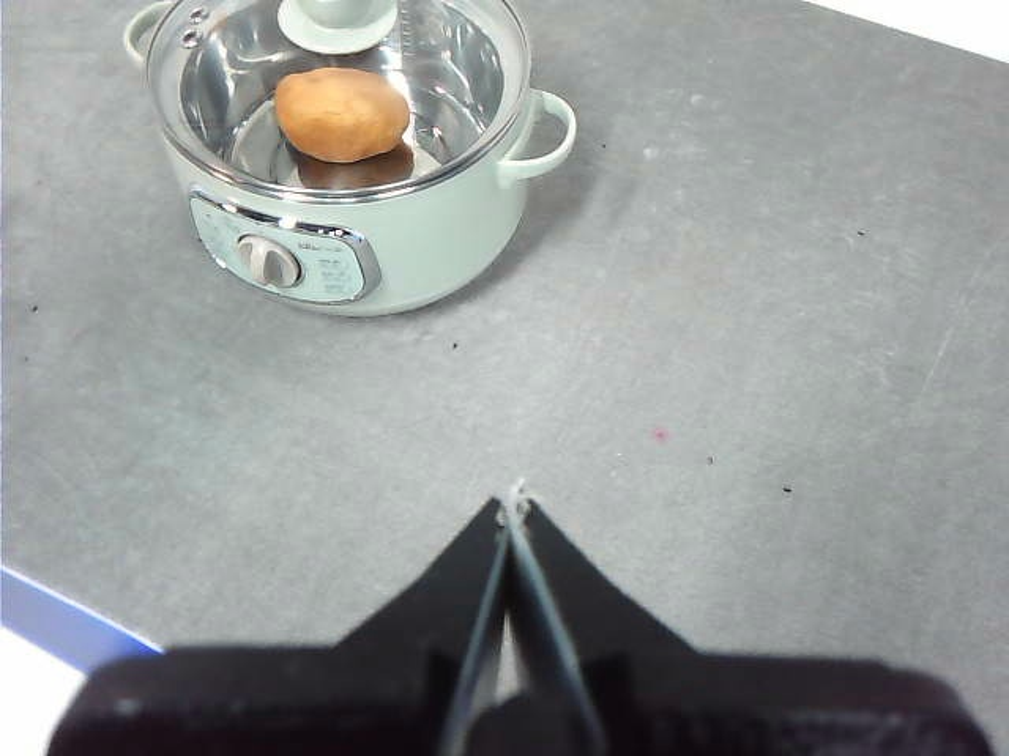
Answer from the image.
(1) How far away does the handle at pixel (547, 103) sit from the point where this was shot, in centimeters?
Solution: approx. 46.8 centimeters
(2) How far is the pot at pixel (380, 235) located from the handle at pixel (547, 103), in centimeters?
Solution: approx. 14.6 centimeters
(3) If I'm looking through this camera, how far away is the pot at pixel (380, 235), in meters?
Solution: approx. 0.426 meters
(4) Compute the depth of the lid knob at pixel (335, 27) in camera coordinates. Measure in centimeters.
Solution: approx. 49.6 centimeters
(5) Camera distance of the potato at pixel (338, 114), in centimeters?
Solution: approx. 48.2 centimeters
